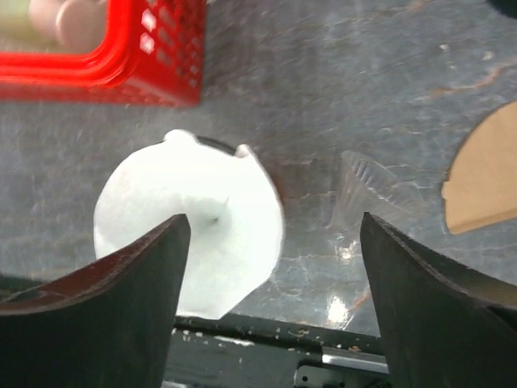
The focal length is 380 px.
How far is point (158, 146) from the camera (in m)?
0.208
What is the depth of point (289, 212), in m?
0.420
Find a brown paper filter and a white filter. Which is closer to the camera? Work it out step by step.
Brown paper filter: pixel (497, 189), depth ≈ 39.8 cm
White filter: pixel (179, 178), depth ≈ 20.6 cm
Compare the depths: 20.6 < 39.8
Closer to the camera: white filter
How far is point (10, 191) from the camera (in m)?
0.451
